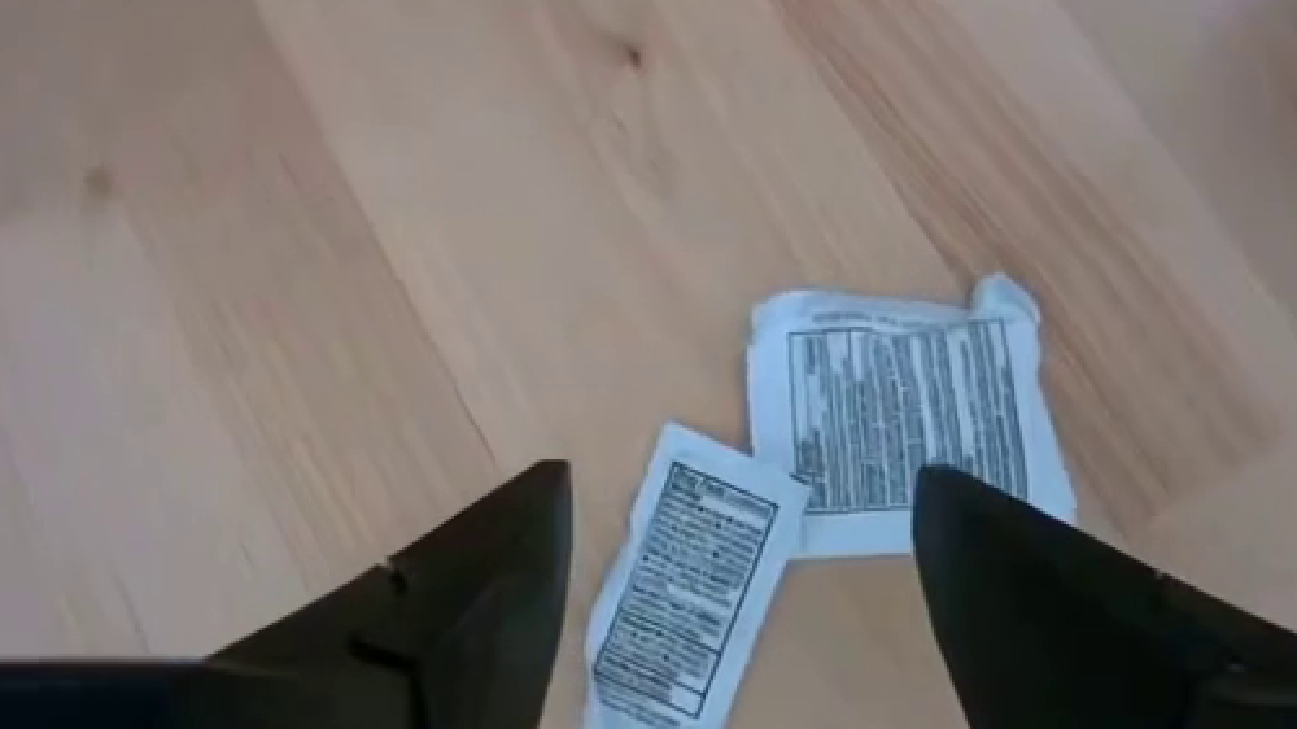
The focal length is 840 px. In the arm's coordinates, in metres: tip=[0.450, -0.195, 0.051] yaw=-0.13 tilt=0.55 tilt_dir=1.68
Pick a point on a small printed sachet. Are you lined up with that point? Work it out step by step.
Small printed sachet: at (683, 600)
Spot straight below the gripper: (760, 511)
Gap right in the picture: about -0.014 m
Gap up in the picture: about -0.016 m
Picture right, in the arm's axes = (cos(yaw), sin(yaw)) = (cos(-0.13), sin(-0.13)) = (0.992, -0.130)
Picture up, in the arm's axes = (-sin(yaw), cos(yaw)) = (0.130, 0.992)
Move = gap right * picture right + gap up * picture up = -0.014 * (0.992, -0.130) + (-0.016) * (0.130, 0.992) = (-0.016, -0.014) m
New position = tip + move = (0.450, -0.195) + (-0.016, -0.014) = (0.434, -0.209) m
Length of the move = sqrt((-0.016)^2 + (-0.014)^2) = 0.021 m
Lined up (within 0.02 m)? 0.021 >= 0.02, so no
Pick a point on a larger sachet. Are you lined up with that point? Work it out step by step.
Larger sachet: at (909, 413)
Spot straight below the gripper: (760, 511)
Gap right in the picture: about 0.027 m
Gap up in the picture: about 0.018 m
Picture right, in the arm's axes = (cos(yaw), sin(yaw)) = (cos(-0.13), sin(-0.13)) = (0.992, -0.130)
Picture up, in the arm's axes = (-sin(yaw), cos(yaw)) = (0.130, 0.992)
Move = gap right * picture right + gap up * picture up = 0.027 * (0.992, -0.130) + 0.018 * (0.130, 0.992) = (0.029, 0.014) m
New position = tip + move = (0.450, -0.195) + (0.029, 0.014) = (0.479, -0.181) m
Length of the move = sqrt(0.029^2 + 0.014^2) = 0.032 m
Lined up (within 0.02 m)? 0.032 >= 0.02, so no
